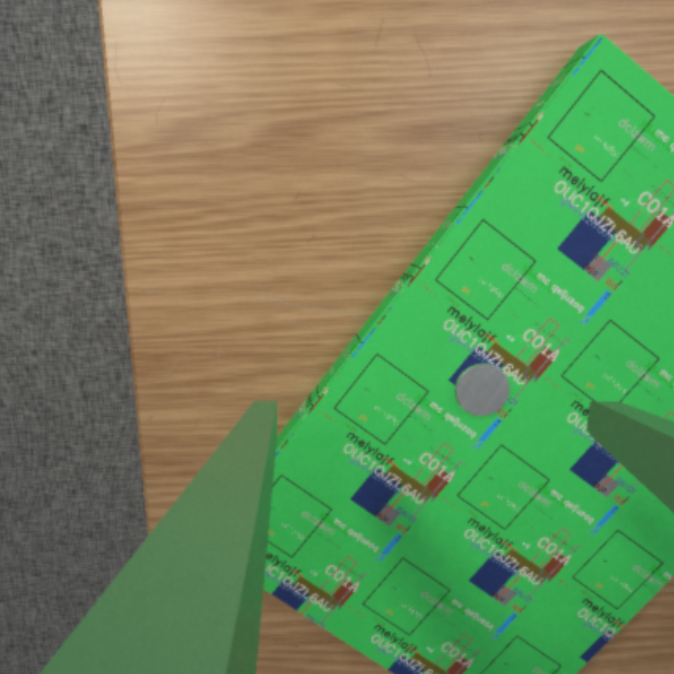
planar end effector move to the book: 0.072 m to the right and 0.011 m up
the coin left or right of hand: Right
lateral correction for point (643, 90): 0.089 m to the right
point (605, 14) horizontal side vs hand: Right
point (643, 90) up/down offset (gripper frame): 0.092 m up
